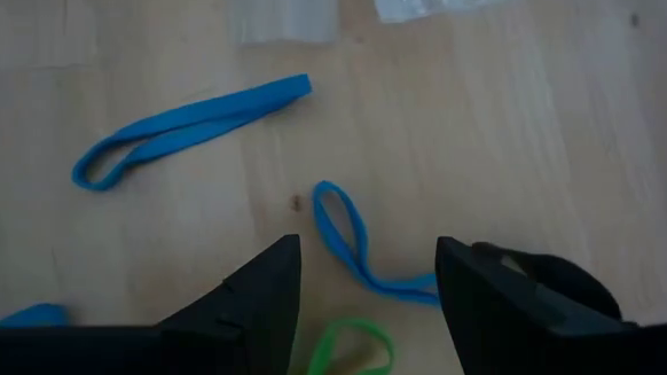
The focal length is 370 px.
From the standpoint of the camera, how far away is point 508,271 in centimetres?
8.0

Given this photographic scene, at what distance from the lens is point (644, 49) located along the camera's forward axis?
6.76 inches

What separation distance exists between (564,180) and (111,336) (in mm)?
169

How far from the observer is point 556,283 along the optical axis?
13.5 cm

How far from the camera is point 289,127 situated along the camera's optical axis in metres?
0.14

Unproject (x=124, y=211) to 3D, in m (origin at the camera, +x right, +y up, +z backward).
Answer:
(-0.069, -0.008, -0.122)

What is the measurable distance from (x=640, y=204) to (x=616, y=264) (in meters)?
0.03

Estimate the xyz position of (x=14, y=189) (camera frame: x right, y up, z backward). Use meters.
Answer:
(-0.102, -0.001, -0.116)

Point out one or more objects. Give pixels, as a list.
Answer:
- longer blue band (189, 131)
- green band (348, 365)

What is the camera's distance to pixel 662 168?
16.6cm

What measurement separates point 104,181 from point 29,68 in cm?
4.6

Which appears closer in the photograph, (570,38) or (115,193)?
(115,193)

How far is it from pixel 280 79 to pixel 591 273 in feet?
0.48

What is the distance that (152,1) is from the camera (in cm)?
13.2

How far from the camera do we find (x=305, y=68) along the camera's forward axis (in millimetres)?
140

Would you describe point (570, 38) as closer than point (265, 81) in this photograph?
No

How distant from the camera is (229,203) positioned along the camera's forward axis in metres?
0.13

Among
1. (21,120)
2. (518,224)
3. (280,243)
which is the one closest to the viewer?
(280,243)
